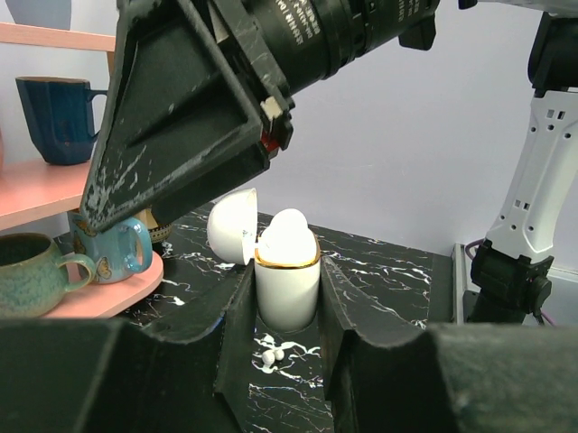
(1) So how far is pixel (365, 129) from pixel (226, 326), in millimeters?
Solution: Looks like 771 millimetres.
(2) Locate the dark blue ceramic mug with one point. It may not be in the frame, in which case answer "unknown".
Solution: (52, 117)
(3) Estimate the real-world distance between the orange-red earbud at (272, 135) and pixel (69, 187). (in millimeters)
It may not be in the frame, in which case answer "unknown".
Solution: unknown
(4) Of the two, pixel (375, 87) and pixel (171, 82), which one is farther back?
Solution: Farther: pixel (375, 87)
